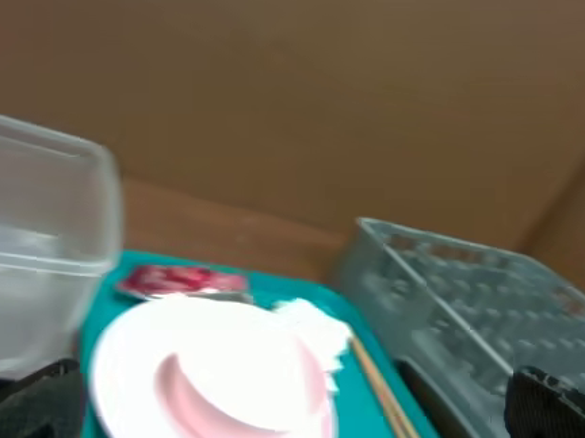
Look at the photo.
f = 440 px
The z-distance from the camera to the spot at (577,298) is 76.7 cm.
The spot at (435,315) and the spot at (577,298) are 48.3 cm apart.
From the camera's viewpoint, the closer of the spot at (435,315) and the spot at (290,414) is the spot at (290,414).
